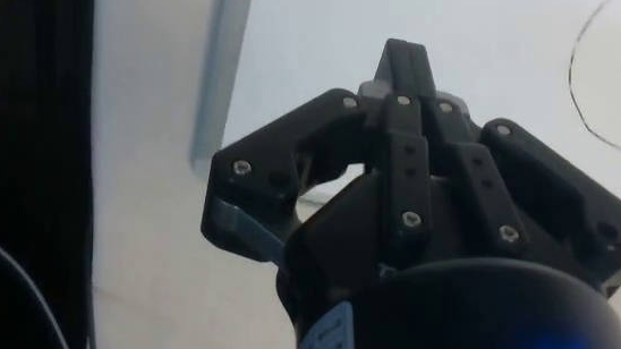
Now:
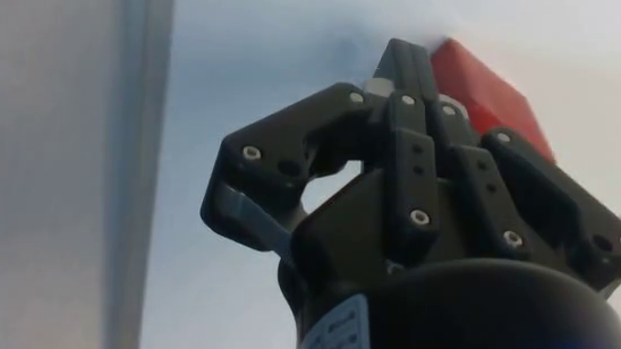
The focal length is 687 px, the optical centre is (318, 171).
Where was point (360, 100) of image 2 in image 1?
moved
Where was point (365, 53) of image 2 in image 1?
out of view
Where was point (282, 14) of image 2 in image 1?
out of view
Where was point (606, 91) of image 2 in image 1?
out of view
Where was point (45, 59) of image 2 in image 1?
out of view
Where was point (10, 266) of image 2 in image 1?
out of view
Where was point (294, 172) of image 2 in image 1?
moved
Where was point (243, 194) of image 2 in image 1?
moved
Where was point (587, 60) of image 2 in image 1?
out of view
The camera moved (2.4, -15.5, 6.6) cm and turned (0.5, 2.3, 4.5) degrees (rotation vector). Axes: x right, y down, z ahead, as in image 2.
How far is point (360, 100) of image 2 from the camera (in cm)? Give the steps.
In image 1: it moved, so can't triangulate
Depth by eye ≈ 19.6 cm
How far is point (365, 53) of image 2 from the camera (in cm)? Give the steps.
In image 1: out of view, so can't triangulate
Depth by eye ≈ 29.4 cm
